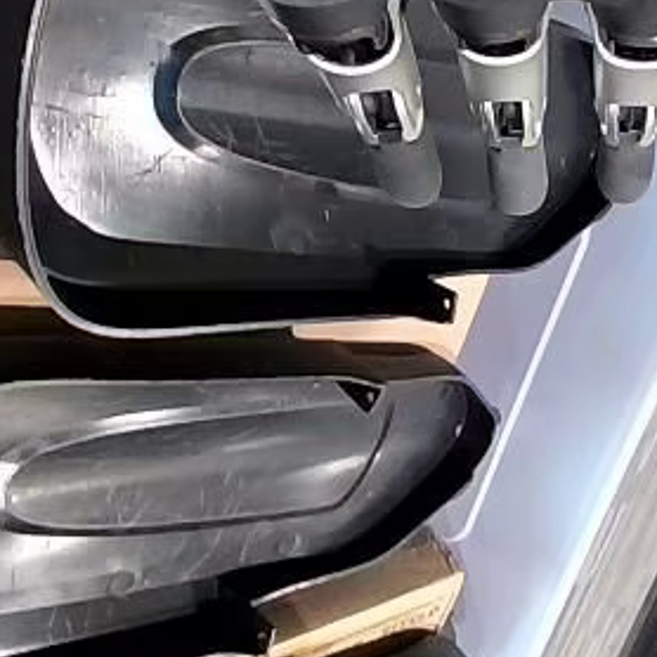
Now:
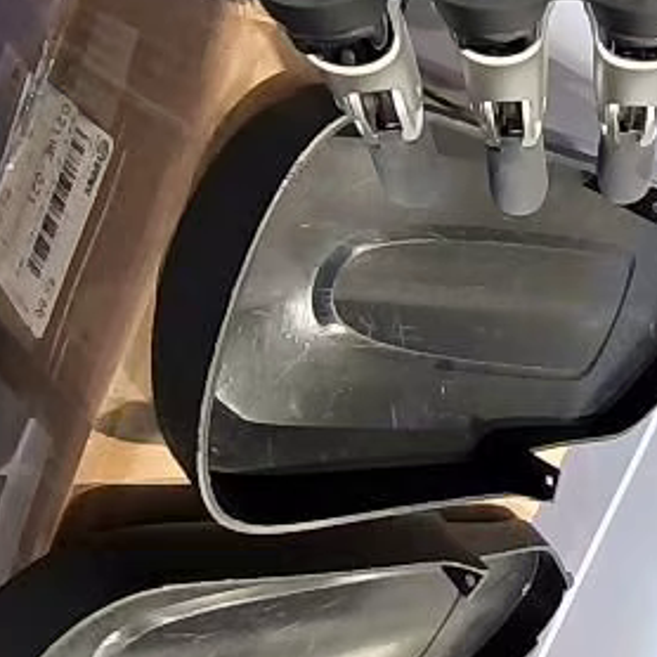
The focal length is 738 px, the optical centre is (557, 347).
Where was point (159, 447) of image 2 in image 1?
[9, 262]
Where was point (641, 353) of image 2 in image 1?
[555, 191]
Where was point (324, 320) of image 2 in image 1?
[174, 129]
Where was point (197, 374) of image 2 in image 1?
[8, 162]
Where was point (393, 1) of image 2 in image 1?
on the gripper
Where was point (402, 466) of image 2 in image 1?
[290, 290]
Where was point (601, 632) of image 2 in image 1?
[535, 464]
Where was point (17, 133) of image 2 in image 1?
out of view
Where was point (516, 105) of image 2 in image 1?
on the gripper
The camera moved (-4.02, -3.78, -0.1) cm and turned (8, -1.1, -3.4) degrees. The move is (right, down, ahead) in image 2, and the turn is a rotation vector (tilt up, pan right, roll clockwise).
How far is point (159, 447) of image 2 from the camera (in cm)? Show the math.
In image 1: (9, 262)
Lens distortion: small
With the camera's turn undone = (9, 262) rotated by (-8, 1.1, 3.4) degrees = (38, 335)
Shift in x = 38 - 159 = -121 px
Pixels from centre = 38 - 557 = -519 px
Depth = (focal length · move right - pixels from centre · move ahead) / shift = (738 · (-4.02) - (-519) · (-0.1)) / (-121) = (-2966.76 - 51.9) / (-121) = -3018.66 / (-121) = 24.9 cm
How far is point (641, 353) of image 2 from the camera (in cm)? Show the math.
In image 1: (555, 191)
Lens distortion: small
With the camera's turn undone = (555, 191) rotated by (-8, 1.1, 3.4) degrees = (575, 297)
Shift in x = 575 - 641 = -66 px
Pixels from centre = 575 - 557 = 18 px
Depth = (focal length · move right - pixels from centre · move ahead) / shift = (738 · (-4.02) - 18 · (-0.1)) / (-66) = (-2966.76 - (-1.8)) / (-66) = -2964.96 / (-66) = 44.9 cm
